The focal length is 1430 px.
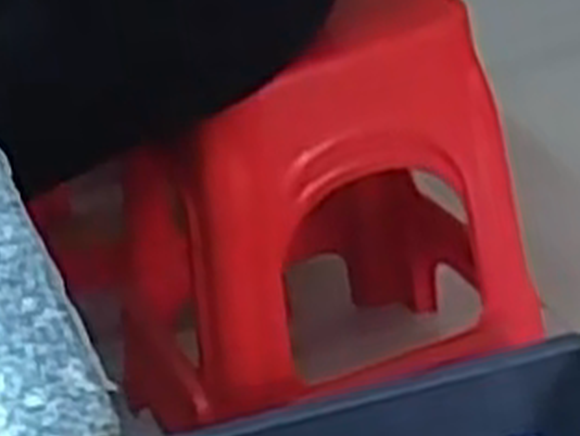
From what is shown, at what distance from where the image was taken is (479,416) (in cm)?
129.9

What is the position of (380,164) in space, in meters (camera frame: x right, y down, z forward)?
(0.083, -0.049, 1.354)

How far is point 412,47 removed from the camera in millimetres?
1278

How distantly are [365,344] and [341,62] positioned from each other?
59.6cm

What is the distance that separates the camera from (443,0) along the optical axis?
4.365 feet

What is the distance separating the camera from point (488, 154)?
1.450 meters

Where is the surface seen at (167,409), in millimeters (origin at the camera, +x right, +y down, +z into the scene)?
(-124, 194, 1447)

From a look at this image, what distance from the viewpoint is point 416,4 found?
4.158ft

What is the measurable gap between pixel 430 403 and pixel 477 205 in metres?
0.284

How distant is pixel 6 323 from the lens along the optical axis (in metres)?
0.558

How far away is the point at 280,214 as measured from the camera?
1.376m

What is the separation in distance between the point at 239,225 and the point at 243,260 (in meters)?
0.071

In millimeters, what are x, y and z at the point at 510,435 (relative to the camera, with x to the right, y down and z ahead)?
(197, 195, 1304)

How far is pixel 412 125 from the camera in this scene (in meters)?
1.343

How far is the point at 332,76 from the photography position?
1249 millimetres

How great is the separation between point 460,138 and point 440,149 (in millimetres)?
21
